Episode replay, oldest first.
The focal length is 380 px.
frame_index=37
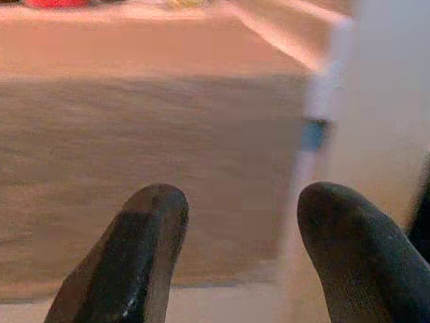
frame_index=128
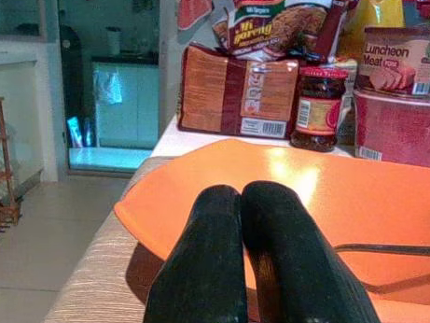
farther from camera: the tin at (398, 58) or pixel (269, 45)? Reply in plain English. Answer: Depth comparison of the tin at (398, 58) and pixel (269, 45): the farther is pixel (269, 45).
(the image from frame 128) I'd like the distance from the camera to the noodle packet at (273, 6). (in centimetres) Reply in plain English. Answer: The camera depth at the noodle packet at (273, 6) is 50.9 cm.
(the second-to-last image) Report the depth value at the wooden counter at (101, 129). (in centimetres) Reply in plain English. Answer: From the look of it, the wooden counter at (101, 129) is 20.6 cm from the camera.
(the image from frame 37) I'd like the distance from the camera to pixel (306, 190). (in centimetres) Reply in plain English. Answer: The depth of pixel (306, 190) is 10.2 cm.
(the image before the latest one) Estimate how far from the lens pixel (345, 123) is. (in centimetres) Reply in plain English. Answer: The camera is separated from pixel (345, 123) by 23.1 cm.
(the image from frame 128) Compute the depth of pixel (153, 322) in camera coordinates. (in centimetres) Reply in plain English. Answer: Pixel (153, 322) lies at roughly 6.1 cm from the camera.
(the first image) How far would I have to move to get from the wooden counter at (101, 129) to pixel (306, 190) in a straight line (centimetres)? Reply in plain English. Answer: distance from the wooden counter at (101, 129) to pixel (306, 190) is roughly 13.8 cm
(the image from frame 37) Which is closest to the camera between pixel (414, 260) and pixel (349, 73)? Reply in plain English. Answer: Between pixel (414, 260) and pixel (349, 73), the one that comes first in depth is pixel (414, 260).
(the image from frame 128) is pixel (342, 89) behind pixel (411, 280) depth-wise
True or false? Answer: True.
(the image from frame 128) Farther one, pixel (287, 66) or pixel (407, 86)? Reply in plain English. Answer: Comparing pixel (287, 66) with pixel (407, 86), the object at greater depth is pixel (287, 66).
